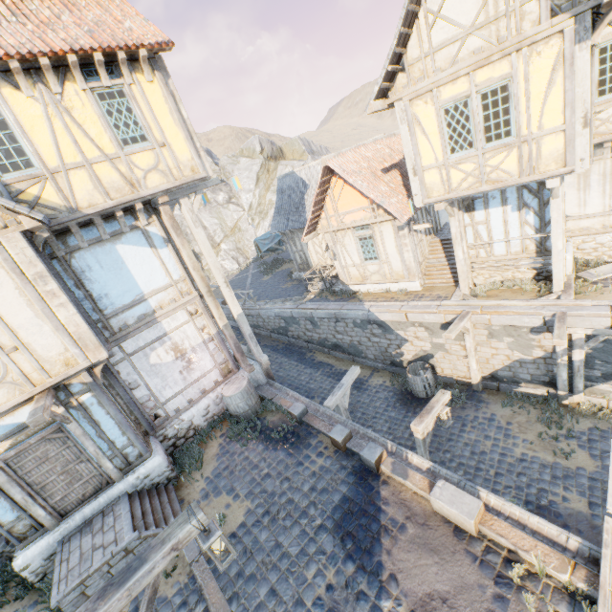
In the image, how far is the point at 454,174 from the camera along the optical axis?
28.6 feet

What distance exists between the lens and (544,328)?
9.41 m

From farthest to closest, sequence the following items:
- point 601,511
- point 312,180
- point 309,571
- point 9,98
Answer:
1. point 312,180
2. point 601,511
3. point 9,98
4. point 309,571

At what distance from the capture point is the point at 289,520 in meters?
6.36

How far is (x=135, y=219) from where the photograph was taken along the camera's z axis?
821 cm

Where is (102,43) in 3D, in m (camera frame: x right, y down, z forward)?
(-4.44, -5.74, 6.69)

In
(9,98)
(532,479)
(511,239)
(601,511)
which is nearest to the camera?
(9,98)

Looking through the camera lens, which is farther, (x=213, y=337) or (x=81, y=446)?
(x=213, y=337)

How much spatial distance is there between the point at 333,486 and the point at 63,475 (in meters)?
6.20

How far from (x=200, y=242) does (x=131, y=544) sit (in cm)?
745

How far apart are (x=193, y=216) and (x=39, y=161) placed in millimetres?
3455

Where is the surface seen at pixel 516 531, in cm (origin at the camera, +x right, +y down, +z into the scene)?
(331, 353, 480)

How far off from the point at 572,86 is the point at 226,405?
1215 centimetres

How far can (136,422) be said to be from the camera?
339 inches

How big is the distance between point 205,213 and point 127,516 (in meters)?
39.2

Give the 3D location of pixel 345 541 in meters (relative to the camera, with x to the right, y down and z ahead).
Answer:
(0.73, 4.35, 5.65)

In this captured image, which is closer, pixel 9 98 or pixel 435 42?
pixel 9 98

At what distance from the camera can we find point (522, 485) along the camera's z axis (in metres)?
8.40

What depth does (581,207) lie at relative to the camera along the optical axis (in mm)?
10281

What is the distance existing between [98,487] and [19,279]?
519 centimetres

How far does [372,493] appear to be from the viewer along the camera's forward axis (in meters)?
6.25

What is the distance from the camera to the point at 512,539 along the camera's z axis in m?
4.73

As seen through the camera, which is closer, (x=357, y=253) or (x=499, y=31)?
(x=499, y=31)
